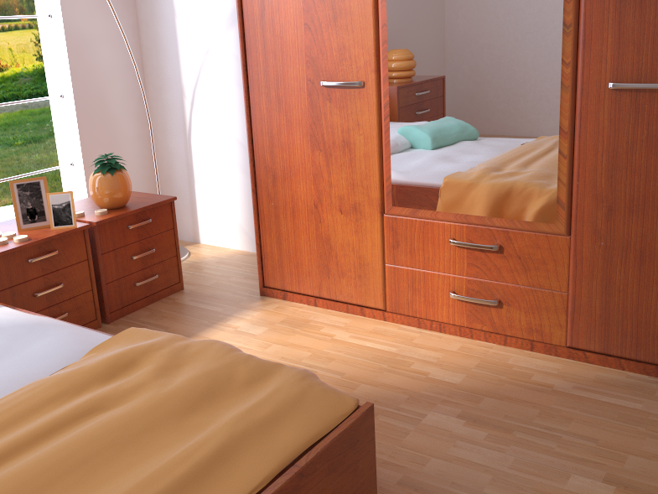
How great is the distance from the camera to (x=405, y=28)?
2482mm

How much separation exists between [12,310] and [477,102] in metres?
1.63

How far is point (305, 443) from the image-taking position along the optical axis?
5.06ft

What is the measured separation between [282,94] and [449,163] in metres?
0.73

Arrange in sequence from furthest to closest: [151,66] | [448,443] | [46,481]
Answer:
[151,66] > [448,443] > [46,481]

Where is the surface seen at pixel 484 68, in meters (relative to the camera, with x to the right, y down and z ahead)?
(0.50, -0.57, 2.37)

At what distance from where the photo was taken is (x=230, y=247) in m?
3.87

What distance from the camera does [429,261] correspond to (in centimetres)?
270

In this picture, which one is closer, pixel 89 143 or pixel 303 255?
pixel 303 255

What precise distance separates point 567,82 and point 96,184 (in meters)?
1.83

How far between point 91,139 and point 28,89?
72.5 inches

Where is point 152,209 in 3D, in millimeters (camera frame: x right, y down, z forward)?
(-739, -159, 3110)

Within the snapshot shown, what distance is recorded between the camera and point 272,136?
293cm

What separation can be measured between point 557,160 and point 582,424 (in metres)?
0.80

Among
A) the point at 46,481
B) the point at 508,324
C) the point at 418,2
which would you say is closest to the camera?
the point at 46,481

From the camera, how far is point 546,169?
92.7 inches

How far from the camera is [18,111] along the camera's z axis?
16.8 feet

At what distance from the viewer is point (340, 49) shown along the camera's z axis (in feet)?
8.68

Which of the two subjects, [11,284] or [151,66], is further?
[151,66]

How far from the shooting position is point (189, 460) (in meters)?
1.45

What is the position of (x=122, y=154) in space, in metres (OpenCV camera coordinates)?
(-1.07, -0.48, 3.82)

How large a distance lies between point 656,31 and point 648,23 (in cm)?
3

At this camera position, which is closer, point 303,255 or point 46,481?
point 46,481
